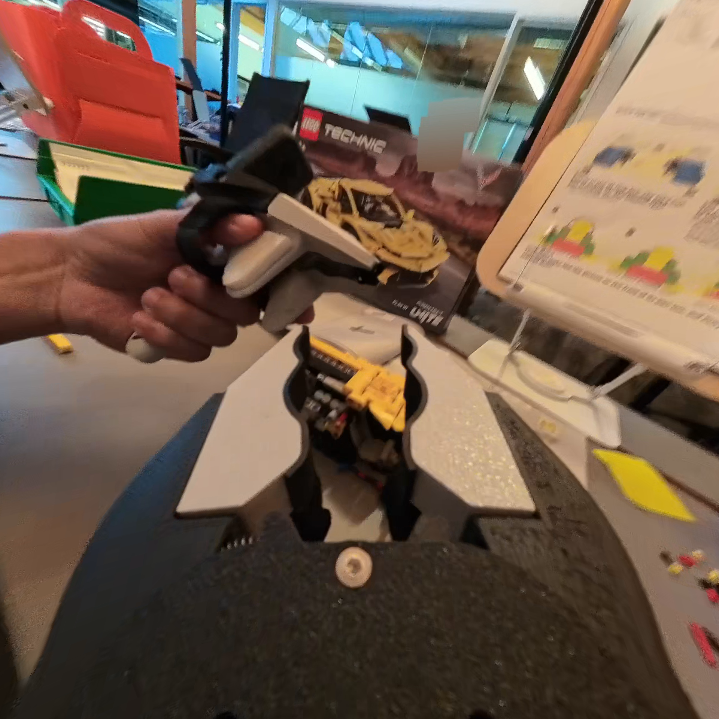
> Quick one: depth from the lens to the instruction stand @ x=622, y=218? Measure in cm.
35.9 centimetres.
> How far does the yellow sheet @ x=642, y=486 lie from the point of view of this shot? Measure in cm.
34.6 centimetres.
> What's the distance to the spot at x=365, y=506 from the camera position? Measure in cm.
23.1 centimetres.
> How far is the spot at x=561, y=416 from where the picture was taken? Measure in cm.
42.2 centimetres.
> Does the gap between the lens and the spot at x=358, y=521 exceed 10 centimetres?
Yes.
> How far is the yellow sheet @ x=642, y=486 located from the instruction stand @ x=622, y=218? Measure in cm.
31.4 centimetres.
